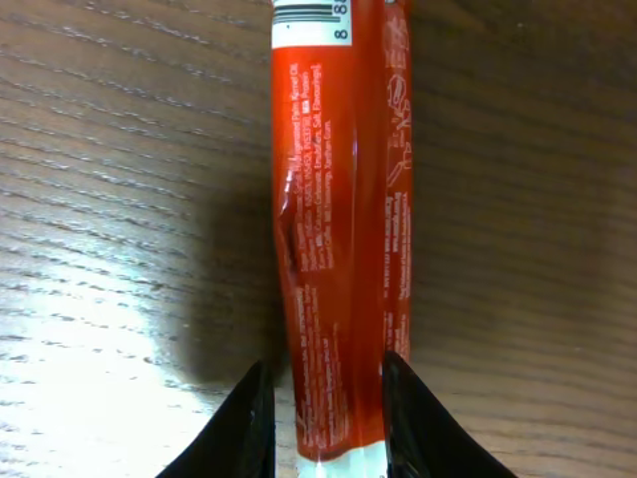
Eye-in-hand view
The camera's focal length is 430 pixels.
Input: Q: Based on the wrist camera image, which vertical direction must the end effector shift to point directly at the red tube at (341,199)?
Output: Up
Input: If I wanted my jaws lined up with the red tube at (341,199), how far would I slide sideways?
Output: 5mm to the right
Input: Looking down the gripper's axis, how far ahead of the tips is the red tube at (341,199)?
Output: Around 6mm
